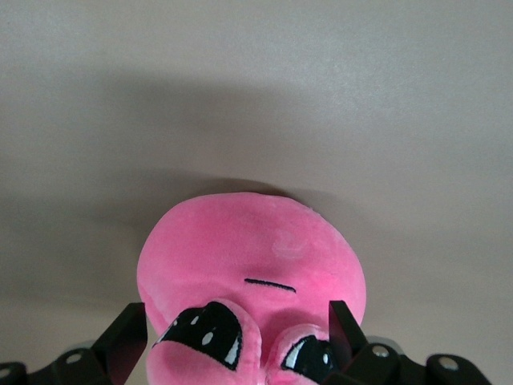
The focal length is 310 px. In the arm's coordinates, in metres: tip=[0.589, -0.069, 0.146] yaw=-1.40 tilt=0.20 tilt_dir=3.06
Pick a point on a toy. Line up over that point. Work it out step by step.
Toy: pixel (241, 270)
Spot straight below the gripper: (242, 277)
Gap right in the picture ≈ -0.001 m
Gap up in the picture ≈ 0.002 m
Picture right, in the arm's axes = (cos(yaw), sin(yaw)) = (cos(-1.40), sin(-1.40)) = (0.170, -0.985)
Picture up, in the arm's axes = (-sin(yaw), cos(yaw)) = (0.985, 0.170)
Move = gap right × picture right + gap up × picture up = -0.001 × (0.170, -0.985) + 0.002 × (0.985, 0.170) = (0.002, 0.001) m
Target = tip + move = (0.589, -0.069) + (0.002, 0.001) = (0.591, -0.068) m
Length of the move = √(0.002² + 0.001²) = 0.002 m
Lined up to begin with (within 0.02 m)? 0.002 < 0.02, so yes
